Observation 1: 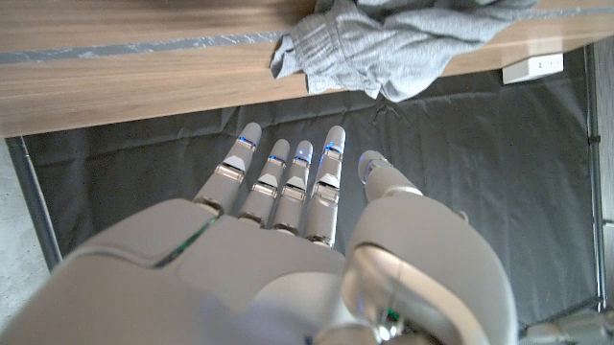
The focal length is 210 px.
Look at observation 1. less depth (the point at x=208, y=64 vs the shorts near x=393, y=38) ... shorts near x=393, y=38
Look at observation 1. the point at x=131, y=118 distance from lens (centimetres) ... 42.2
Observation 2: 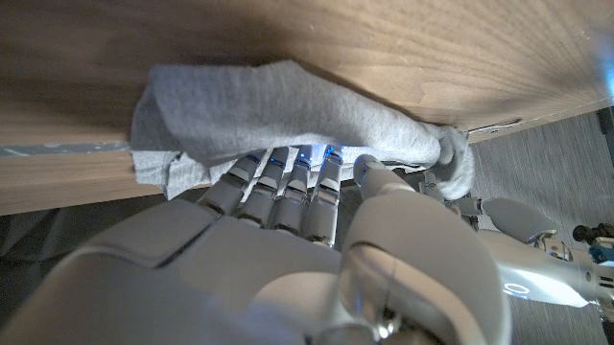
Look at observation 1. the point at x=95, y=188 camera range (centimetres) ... 43.4
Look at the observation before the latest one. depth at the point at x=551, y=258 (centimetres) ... 72.6
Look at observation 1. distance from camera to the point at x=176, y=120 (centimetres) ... 45.7
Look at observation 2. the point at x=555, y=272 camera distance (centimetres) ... 19.4
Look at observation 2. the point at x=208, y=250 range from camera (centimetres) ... 6.1
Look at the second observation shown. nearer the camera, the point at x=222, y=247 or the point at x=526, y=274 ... point at x=222, y=247
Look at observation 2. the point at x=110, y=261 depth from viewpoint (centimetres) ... 5.2
